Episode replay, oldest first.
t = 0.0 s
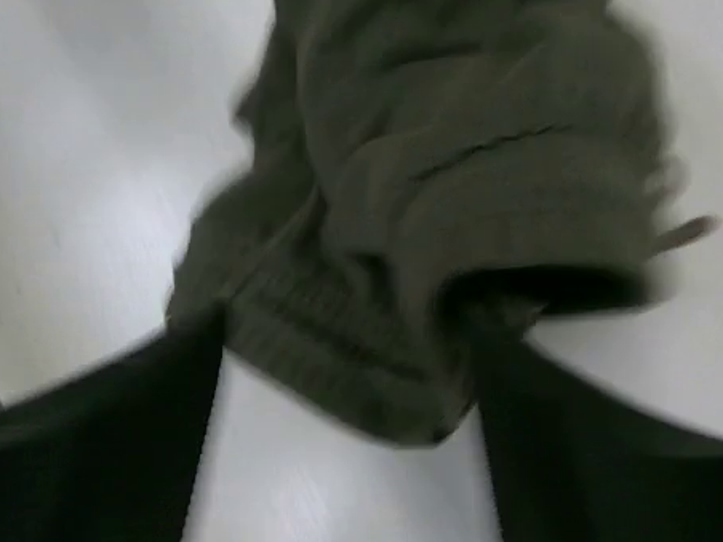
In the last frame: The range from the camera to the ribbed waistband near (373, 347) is 26.7 cm.
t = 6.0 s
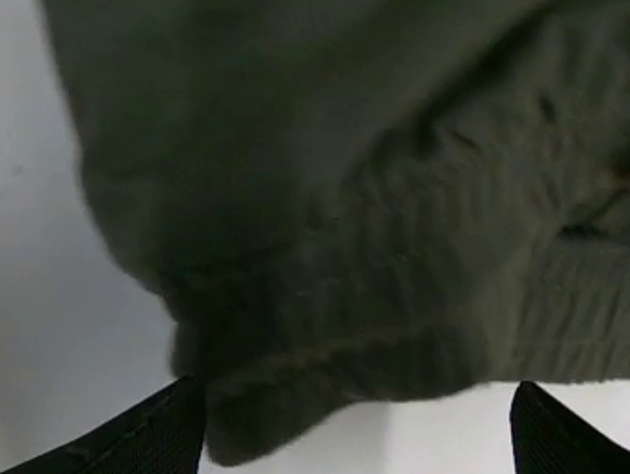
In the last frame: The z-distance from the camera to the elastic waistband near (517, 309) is 20.8 cm.
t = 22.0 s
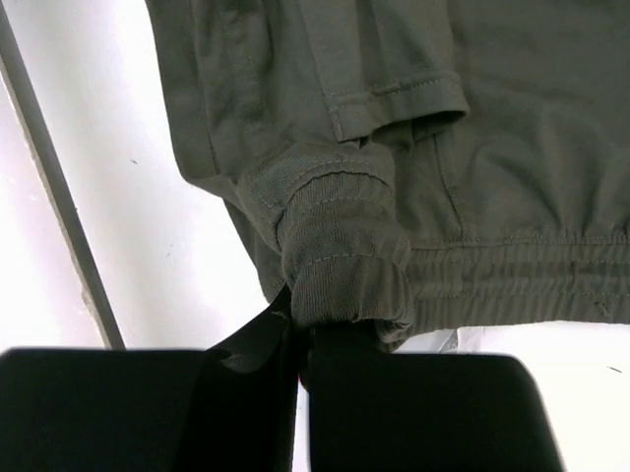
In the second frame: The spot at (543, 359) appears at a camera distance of 21.9 cm.
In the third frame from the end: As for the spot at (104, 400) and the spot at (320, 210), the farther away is the spot at (320, 210).
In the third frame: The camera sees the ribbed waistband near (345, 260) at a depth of 11.8 cm.
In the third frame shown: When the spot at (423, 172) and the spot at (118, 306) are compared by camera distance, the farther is the spot at (118, 306).
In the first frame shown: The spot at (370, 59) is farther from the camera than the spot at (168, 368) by 17.6 cm.
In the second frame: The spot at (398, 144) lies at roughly 17.9 cm from the camera.
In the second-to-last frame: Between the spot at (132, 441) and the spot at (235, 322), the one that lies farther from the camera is the spot at (235, 322).
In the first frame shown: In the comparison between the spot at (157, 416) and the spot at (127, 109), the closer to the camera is the spot at (157, 416).
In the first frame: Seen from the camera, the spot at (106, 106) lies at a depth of 37.1 cm.
